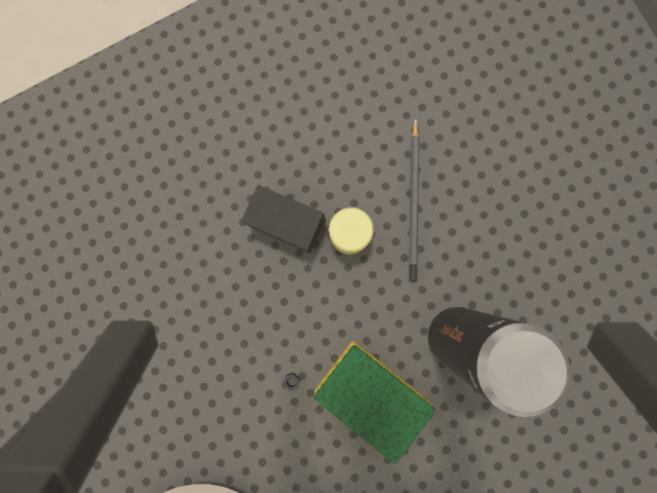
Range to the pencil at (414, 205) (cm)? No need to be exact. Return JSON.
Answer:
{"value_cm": 36}
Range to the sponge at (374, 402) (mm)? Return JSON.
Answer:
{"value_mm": 334}
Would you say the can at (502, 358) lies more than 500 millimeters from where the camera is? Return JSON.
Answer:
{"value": false}
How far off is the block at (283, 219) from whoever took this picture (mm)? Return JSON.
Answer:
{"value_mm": 331}
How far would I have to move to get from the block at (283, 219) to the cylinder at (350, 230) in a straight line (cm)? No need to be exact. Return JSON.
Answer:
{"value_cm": 6}
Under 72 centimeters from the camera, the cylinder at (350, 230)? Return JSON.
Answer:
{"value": true}
